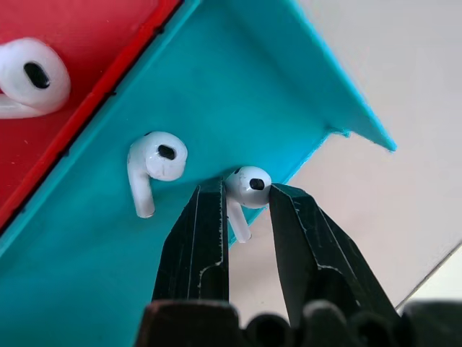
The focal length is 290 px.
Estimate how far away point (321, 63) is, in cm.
7.4
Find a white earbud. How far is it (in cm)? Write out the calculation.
Location: (34, 76)
Edge pixels: (35, 39), (35, 116)
Apparent size = 116 - 39 = 77 px
True size ~ 1.9 cm
Depth = focal length * true size / apparent size = 290 * 1.9 / 77 = 7.2 cm
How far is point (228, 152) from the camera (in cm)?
10.5
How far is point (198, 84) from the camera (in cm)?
9.2
